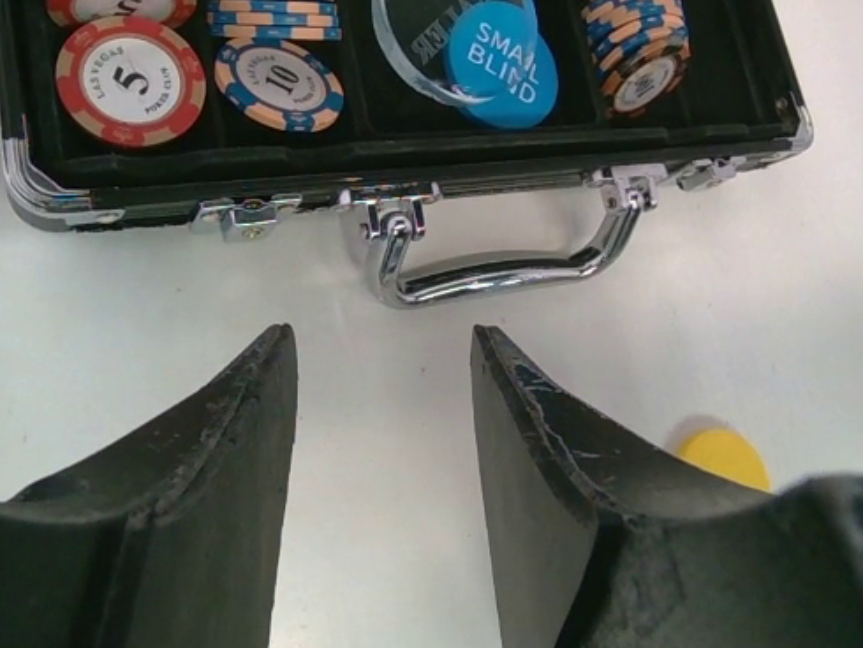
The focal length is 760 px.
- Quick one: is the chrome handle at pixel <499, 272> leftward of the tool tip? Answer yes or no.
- No
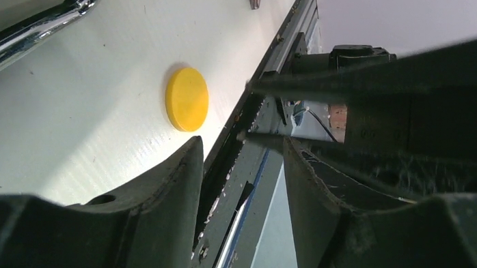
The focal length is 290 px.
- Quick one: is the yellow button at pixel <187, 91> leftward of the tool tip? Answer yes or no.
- Yes
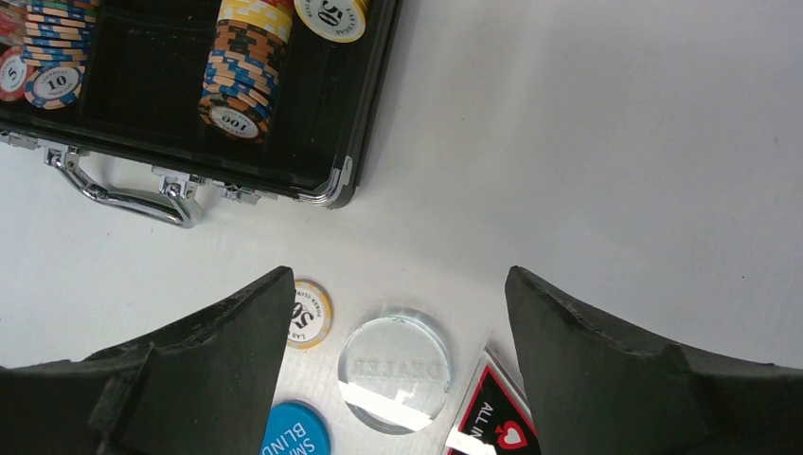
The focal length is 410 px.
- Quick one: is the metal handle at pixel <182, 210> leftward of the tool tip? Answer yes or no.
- Yes
